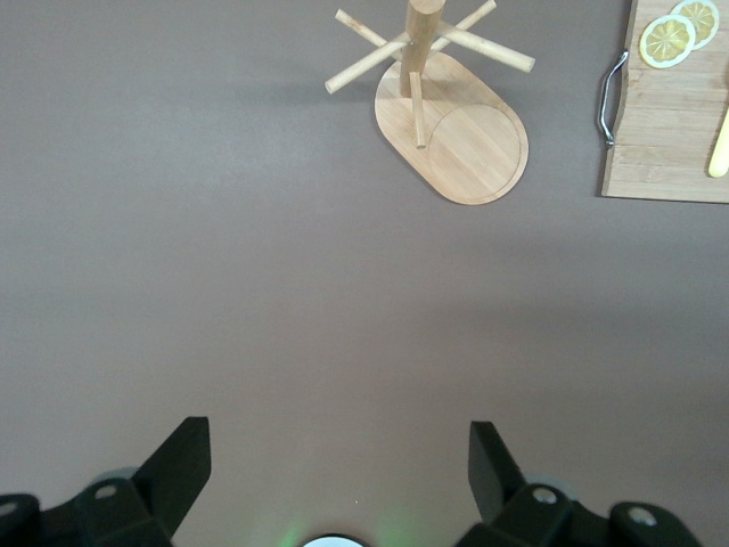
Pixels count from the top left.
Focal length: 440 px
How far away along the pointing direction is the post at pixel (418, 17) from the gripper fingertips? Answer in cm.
15.0 centimetres.
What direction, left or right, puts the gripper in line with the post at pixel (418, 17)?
Right.
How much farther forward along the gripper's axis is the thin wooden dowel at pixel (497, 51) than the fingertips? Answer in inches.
6.3 inches.
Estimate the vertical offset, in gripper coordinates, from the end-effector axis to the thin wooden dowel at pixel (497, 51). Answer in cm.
Up 20.7 centimetres.
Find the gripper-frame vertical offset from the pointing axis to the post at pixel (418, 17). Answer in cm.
Up 22.5 centimetres.
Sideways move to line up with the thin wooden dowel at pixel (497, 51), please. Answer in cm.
Right 10.0 centimetres.
